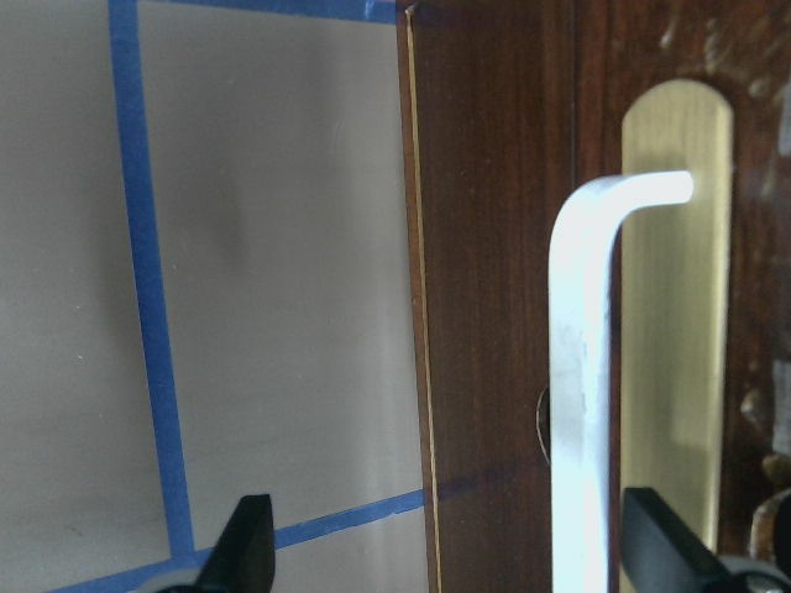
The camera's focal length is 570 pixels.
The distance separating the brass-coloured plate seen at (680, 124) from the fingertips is 11.5 cm.
